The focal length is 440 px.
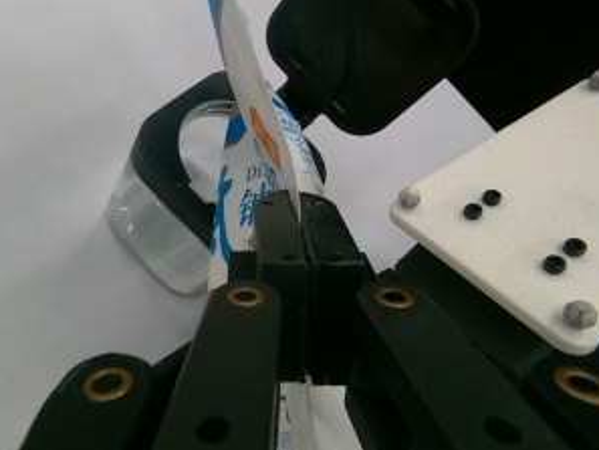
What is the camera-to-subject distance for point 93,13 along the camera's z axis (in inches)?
10.66

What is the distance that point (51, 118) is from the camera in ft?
0.754

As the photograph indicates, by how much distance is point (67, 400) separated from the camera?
0.174 ft

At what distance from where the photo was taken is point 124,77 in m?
0.265

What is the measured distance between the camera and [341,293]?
0.085 metres

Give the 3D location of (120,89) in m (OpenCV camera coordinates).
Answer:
(-0.112, -0.084, 0.260)

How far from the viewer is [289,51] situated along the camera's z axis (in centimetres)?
20.6

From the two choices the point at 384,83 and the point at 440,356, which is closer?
the point at 440,356

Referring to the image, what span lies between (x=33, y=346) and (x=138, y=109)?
5.89 inches

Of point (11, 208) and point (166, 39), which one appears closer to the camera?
point (11, 208)

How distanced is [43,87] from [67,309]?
12.9cm

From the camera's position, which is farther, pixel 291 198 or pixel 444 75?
pixel 444 75

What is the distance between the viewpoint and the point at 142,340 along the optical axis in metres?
0.214

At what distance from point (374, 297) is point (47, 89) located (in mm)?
240

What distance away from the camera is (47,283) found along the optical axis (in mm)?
198

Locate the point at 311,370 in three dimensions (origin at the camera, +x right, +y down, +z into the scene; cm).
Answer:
(0.2, 2.9, 8.8)

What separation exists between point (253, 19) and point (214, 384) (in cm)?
35.1

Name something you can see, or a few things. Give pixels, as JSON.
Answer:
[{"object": "clear jar", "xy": [158, 216]}, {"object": "blue-and-white pouch", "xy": [245, 170]}]
